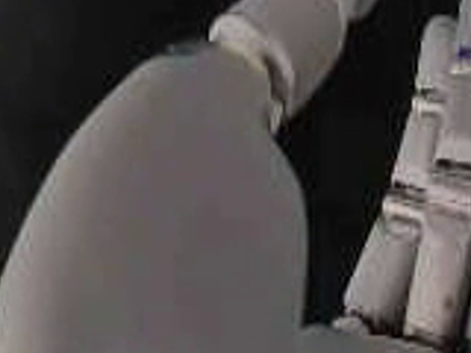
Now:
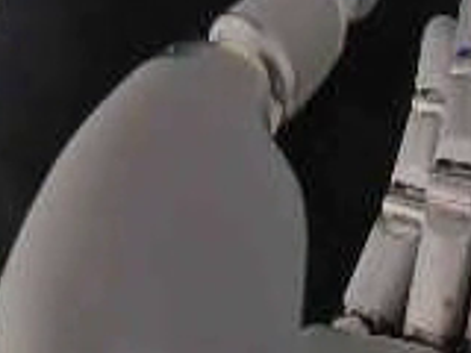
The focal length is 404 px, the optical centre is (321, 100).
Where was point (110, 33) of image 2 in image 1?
out of view
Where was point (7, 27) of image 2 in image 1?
out of view
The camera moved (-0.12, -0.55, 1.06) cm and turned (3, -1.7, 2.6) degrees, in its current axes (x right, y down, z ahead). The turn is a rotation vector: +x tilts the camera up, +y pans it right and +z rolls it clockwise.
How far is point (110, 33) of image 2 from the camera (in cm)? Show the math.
In image 1: out of view, so can't triangulate
Depth by eye ~ 92.4 cm
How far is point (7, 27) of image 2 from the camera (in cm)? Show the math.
In image 1: out of view, so can't triangulate
Depth by eye ~ 114.4 cm
